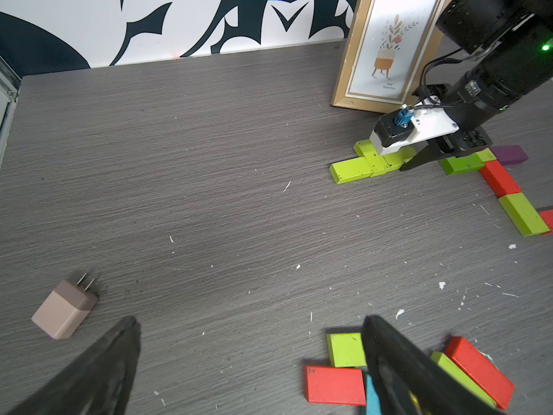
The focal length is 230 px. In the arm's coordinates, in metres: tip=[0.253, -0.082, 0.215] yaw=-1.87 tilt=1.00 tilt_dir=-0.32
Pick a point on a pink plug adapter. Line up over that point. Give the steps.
Pink plug adapter: pixel (65, 310)
Going straight down, the gripper lands at: (241, 339)
Offset right in the picture ≈ -0.193 m
Offset up in the picture ≈ 0.025 m
Picture right, in the arm's axes = (cos(yaw), sin(yaw)) = (cos(-1.87), sin(-1.87)) = (-0.295, -0.956)
Picture up, in the arm's axes = (-sin(yaw), cos(yaw)) = (0.956, -0.295)
Move = offset right * picture right + offset up * picture up = -0.193 * (-0.295, -0.956) + 0.025 * (0.956, -0.295) = (0.081, 0.177) m
Goal = tip + move = (0.253, -0.082) + (0.081, 0.177) = (0.334, 0.095) m
Length of the move = sqrt(0.081^2 + 0.177^2) = 0.195 m
Lined up to begin with (within 0.02 m)? 0.195 >= 0.02, so no
